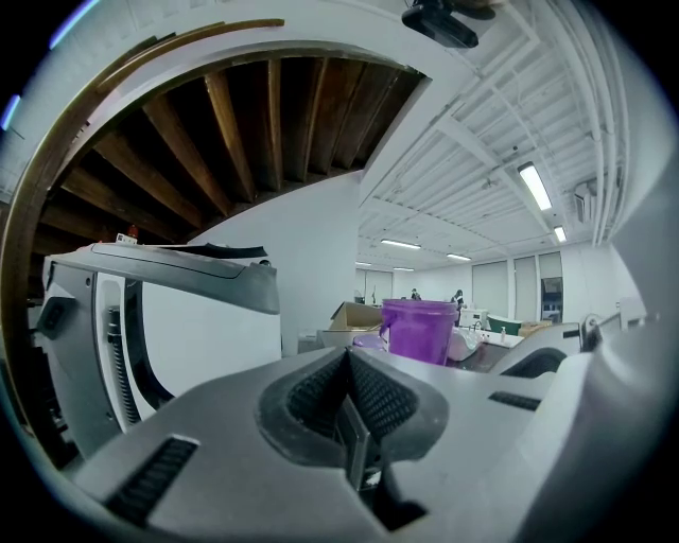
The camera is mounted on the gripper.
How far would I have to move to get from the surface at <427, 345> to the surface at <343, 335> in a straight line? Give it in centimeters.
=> About 40 cm
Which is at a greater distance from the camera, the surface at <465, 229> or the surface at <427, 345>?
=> The surface at <465, 229>
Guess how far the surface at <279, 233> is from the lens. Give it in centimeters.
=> About 144 cm
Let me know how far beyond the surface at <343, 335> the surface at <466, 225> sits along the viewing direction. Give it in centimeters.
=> About 230 cm
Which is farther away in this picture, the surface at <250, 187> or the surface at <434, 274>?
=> The surface at <434, 274>
